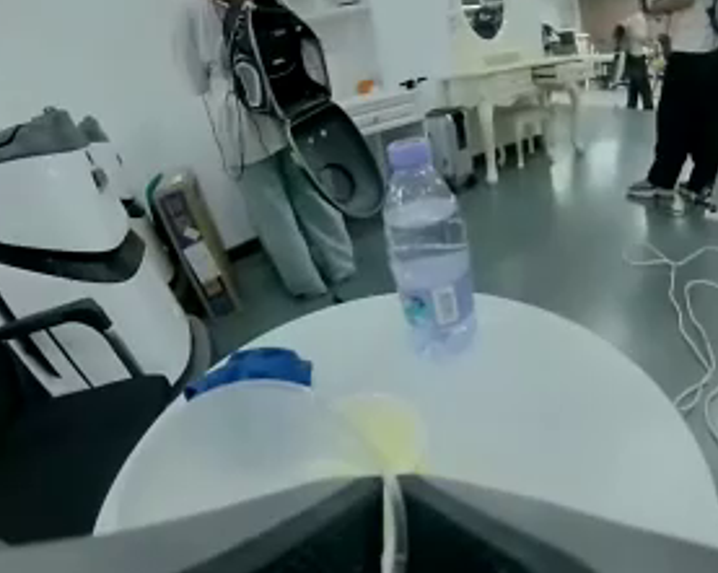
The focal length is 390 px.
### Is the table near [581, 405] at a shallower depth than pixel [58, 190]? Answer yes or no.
Yes

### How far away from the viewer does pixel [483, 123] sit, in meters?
2.332

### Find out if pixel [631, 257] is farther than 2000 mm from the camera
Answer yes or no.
No

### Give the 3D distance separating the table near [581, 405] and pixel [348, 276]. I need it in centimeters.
162.4

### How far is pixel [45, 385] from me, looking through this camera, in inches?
35.4

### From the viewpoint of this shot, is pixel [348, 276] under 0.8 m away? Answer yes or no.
No

